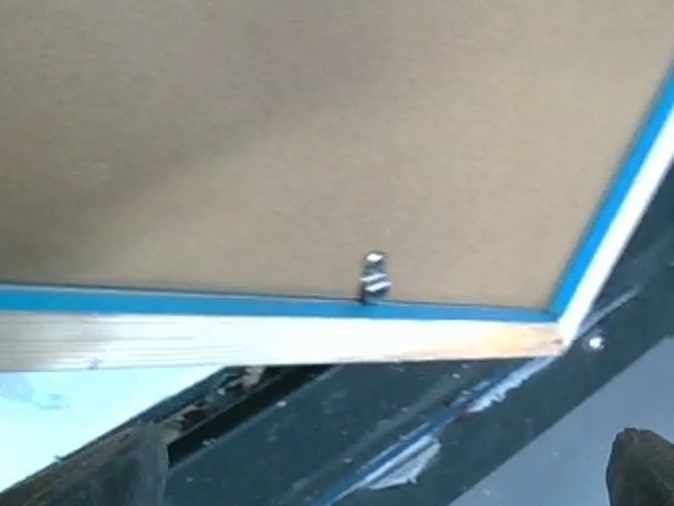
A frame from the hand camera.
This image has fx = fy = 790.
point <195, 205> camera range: 18.2 cm
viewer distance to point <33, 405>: 19.1 cm
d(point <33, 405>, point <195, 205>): 6.3 cm
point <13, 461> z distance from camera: 19.6 cm
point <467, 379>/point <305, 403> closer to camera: Point <305, 403>
